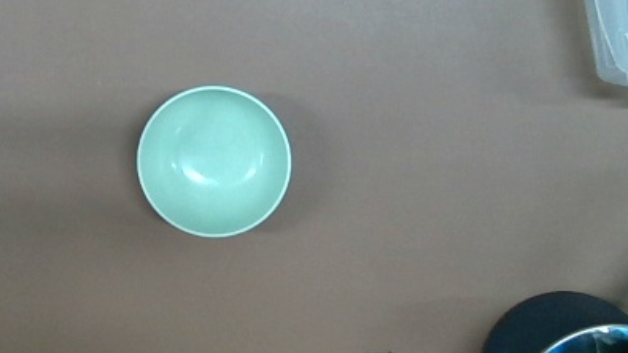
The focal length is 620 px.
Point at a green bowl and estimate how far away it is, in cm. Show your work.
Position in the image: (213, 148)
Opposite edges: (137, 161), (290, 161)
Size in pixels = 290 - 137 = 153 px
Real size: about 13.9 cm
Distance from the camera = focal length * real size / size in pixels = 620 * 13.9 / 153 = 56.3 cm
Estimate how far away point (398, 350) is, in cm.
61.5
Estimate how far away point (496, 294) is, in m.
0.601
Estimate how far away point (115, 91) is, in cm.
58.5
